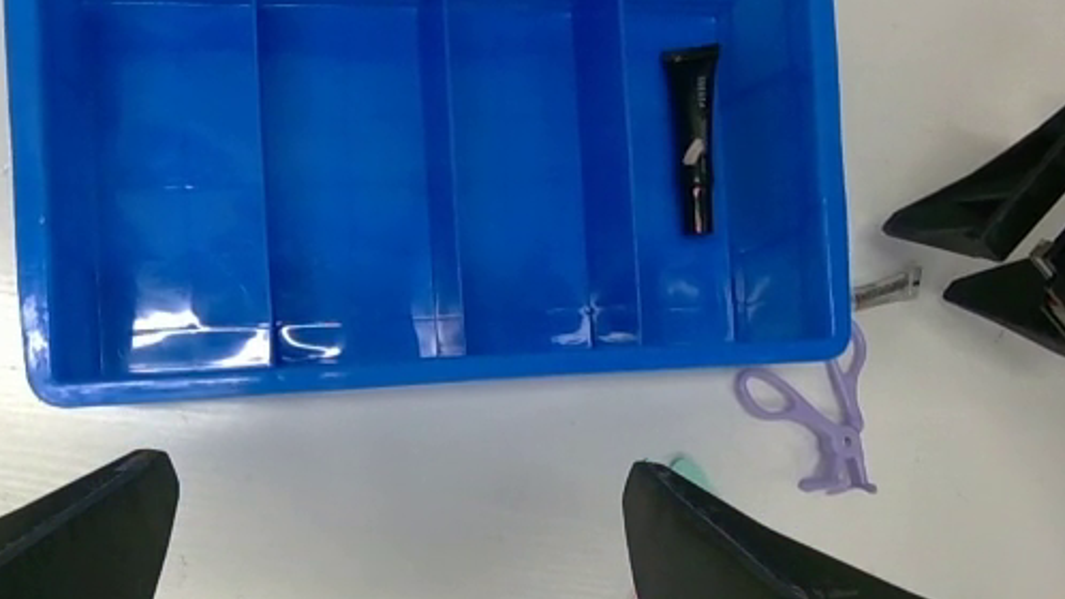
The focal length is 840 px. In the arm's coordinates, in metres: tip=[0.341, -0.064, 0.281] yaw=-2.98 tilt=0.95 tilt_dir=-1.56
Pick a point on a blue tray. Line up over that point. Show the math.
Blue tray: pixel (345, 142)
Spot straight below the gripper: (306, 440)
Error right in the picture: about 0.017 m
Error up in the picture: about 0.146 m
Picture right, in the arm's axes = (cos(yaw), sin(yaw)) = (cos(-2.98), sin(-2.98)) = (-0.987, -0.161)
Picture up, in the arm's axes = (-sin(yaw), cos(yaw)) = (0.161, -0.987)
Move = error right * picture right + error up * picture up = 0.017 * (-0.987, -0.161) + 0.146 * (0.161, -0.987) = (0.007, -0.147) m
New position = tip + move = (0.341, -0.064) + (0.007, -0.147) = (0.348, -0.211) m
Distance to move = sqrt(0.007^2 + (-0.147)^2) = 0.147 m
Lined up already (within 0.02 m)? 0.147 >= 0.02, so no
